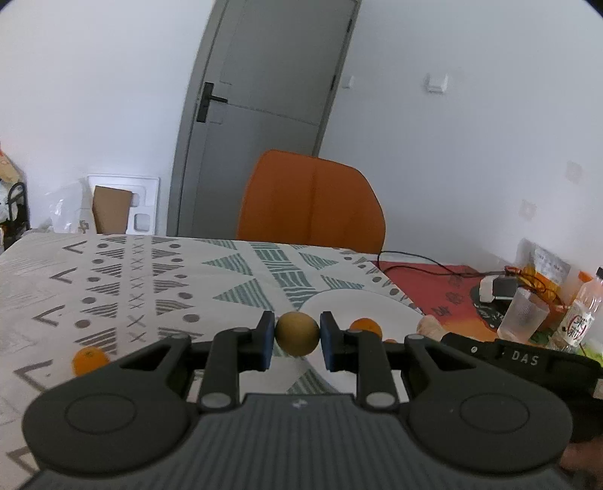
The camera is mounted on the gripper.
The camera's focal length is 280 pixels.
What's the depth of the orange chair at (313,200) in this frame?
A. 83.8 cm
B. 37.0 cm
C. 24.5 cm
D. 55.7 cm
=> A
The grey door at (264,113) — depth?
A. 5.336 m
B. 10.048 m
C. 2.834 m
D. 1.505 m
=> D
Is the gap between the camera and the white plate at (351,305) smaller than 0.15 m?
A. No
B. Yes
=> A
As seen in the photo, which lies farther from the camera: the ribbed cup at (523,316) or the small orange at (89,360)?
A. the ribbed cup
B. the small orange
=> A
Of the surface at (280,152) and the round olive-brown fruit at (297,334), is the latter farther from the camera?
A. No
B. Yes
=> A
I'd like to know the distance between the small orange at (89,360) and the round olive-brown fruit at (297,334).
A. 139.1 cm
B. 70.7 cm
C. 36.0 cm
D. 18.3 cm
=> D
